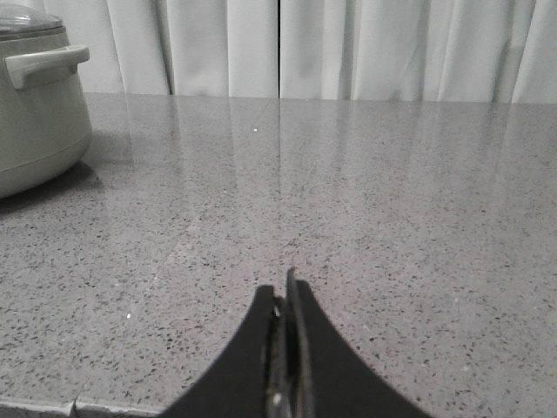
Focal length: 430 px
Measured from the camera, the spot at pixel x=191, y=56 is 74 cm away.
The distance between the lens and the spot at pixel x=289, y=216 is 35 cm.
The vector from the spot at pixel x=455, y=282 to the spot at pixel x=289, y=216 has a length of 14 cm.
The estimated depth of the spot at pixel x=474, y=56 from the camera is 68 cm.
